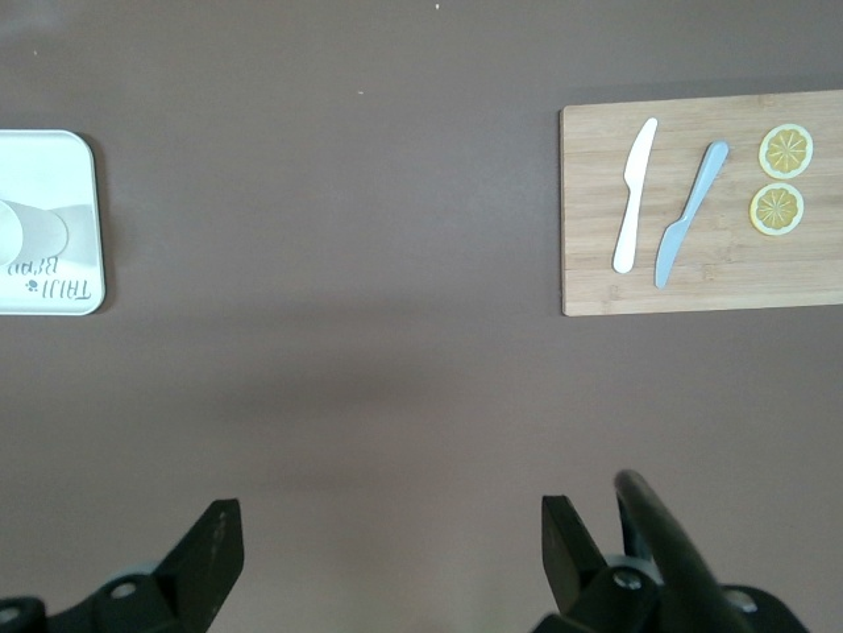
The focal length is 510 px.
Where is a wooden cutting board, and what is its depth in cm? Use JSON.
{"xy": [730, 267], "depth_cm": 58.8}
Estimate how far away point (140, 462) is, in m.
0.665
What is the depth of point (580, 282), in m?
0.597
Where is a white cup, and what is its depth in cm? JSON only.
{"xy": [33, 234], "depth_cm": 62.3}
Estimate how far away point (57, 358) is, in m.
0.649
